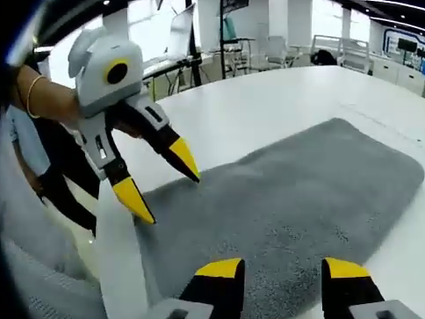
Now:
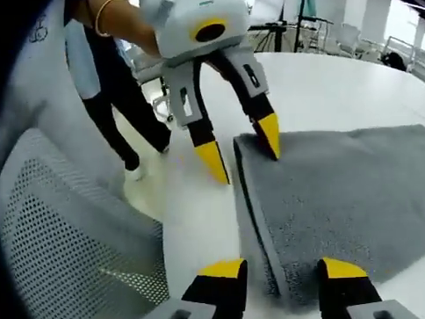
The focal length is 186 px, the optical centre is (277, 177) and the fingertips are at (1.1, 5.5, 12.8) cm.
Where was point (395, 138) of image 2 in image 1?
[313, 139]
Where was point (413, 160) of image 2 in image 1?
[337, 155]
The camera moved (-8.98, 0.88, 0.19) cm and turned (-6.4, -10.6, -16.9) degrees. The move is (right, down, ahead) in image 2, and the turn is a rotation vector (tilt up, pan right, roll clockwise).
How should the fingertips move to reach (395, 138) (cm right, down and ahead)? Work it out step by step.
In image 1: (313, 139)
Lens distortion: too large to triangulate
Depth: about 25.1 cm
Right of the camera: about 19.0 cm
Down from the camera: about -6.3 cm
Offset = (right, down, depth) - fingertips = (19.0, -6.3, 25.1) - (1.1, 5.5, 12.8) = (17.9, -11.8, 12.3) cm
If I closed now, would that point be between the fingertips? no
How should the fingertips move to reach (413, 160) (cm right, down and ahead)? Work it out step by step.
In image 1: (337, 155)
Lens distortion: too large to triangulate
Depth: about 22.4 cm
Right of the camera: about 20.3 cm
Down from the camera: about -2.6 cm
Offset = (right, down, depth) - fingertips = (20.3, -2.6, 22.4) - (1.1, 5.5, 12.8) = (19.2, -8.1, 9.6) cm
If I closed now, would that point be between the fingertips? no
